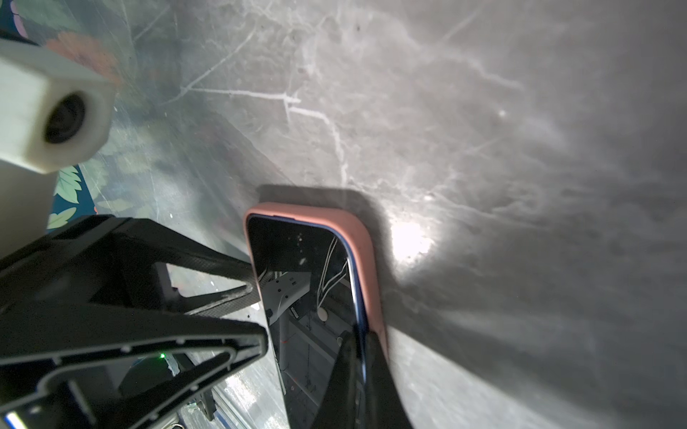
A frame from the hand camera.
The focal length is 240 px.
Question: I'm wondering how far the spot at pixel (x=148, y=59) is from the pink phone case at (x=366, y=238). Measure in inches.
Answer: Around 7.2 inches, point to point.

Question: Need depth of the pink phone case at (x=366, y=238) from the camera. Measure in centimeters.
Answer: It's roughly 9.1 centimeters from the lens.

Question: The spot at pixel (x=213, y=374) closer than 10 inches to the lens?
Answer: yes

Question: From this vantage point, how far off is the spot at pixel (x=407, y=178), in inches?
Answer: Approximately 3.1 inches.

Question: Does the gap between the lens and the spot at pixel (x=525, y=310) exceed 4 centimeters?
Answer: yes

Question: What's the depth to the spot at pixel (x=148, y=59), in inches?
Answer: Somewhere near 6.1 inches.

